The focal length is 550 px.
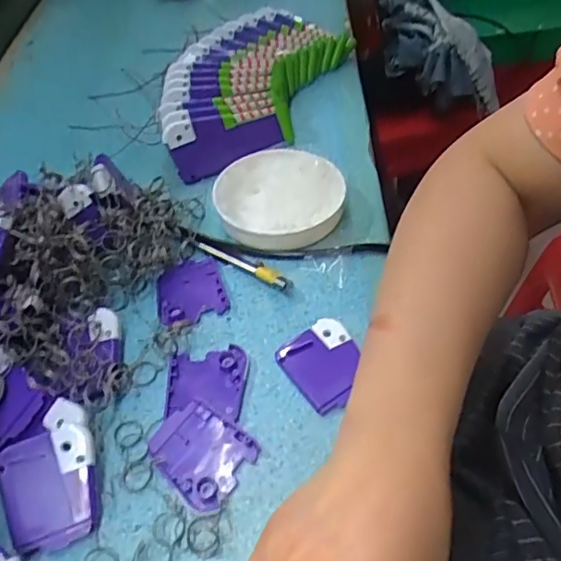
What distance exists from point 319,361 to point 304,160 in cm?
19.2

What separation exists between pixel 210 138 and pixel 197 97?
5.1cm

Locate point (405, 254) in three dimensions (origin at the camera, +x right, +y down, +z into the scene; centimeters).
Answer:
(7.6, -1.6, 33.7)

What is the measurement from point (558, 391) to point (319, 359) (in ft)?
0.505

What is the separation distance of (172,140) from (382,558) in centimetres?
38.0

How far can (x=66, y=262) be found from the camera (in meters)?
0.395

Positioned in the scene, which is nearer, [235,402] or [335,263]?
[235,402]

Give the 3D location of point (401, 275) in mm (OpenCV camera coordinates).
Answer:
(71, -3, 325)

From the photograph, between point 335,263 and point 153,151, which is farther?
point 153,151

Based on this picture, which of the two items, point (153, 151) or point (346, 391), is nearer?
point (346, 391)

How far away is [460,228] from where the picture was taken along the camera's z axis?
0.325 metres

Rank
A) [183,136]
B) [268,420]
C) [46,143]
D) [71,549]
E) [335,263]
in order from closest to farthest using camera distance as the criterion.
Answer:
[71,549] → [268,420] → [335,263] → [183,136] → [46,143]

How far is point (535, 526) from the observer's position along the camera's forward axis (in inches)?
14.38

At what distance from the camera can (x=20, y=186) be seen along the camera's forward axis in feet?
1.453

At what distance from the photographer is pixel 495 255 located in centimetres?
32.1

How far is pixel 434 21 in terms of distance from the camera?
93.7 centimetres

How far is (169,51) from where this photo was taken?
0.662 meters

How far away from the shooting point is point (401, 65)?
0.957m

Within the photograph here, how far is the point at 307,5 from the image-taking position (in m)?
0.782

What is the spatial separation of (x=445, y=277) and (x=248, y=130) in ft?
0.895

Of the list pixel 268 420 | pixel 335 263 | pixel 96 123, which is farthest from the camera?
pixel 96 123

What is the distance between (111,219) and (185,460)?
190 mm

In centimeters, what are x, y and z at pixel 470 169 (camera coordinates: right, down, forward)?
(11.9, -7.0, 34.7)
